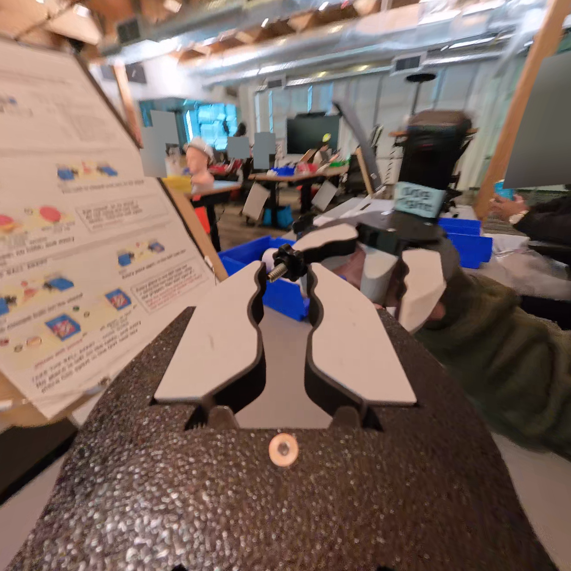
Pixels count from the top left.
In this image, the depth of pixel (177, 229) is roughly 17 inches.
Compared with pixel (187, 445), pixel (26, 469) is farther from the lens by 10 inches.
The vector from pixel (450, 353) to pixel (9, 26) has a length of 307 inches.
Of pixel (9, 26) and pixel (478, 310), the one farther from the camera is pixel (9, 26).
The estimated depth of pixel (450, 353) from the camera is 11 inches.
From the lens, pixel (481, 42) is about 165 inches away.
